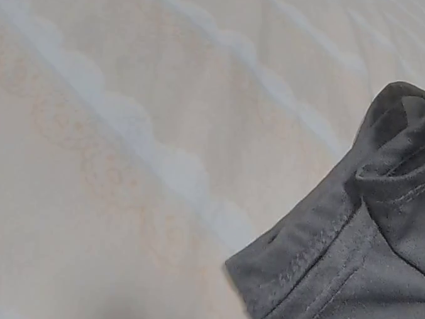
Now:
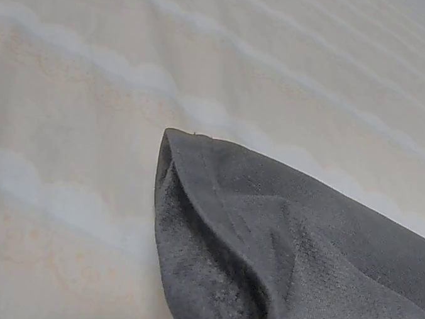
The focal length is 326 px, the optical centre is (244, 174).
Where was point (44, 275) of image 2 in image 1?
[301, 157]
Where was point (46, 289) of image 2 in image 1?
[302, 165]
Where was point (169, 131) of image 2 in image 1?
[369, 104]
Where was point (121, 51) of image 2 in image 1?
[335, 41]
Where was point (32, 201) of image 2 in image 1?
[293, 110]
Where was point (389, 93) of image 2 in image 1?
out of view
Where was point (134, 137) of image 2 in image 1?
[349, 99]
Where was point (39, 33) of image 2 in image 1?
[280, 7]
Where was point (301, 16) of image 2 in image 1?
out of view
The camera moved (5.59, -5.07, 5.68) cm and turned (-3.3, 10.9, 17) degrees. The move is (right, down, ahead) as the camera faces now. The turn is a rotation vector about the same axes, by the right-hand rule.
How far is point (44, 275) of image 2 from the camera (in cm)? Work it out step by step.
Same point in image 1: (301, 157)
Lens distortion: too large to triangulate
Depth ~ 9.0 cm
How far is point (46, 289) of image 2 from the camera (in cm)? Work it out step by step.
Same point in image 1: (302, 165)
Lens distortion: too large to triangulate
Depth ~ 8.8 cm
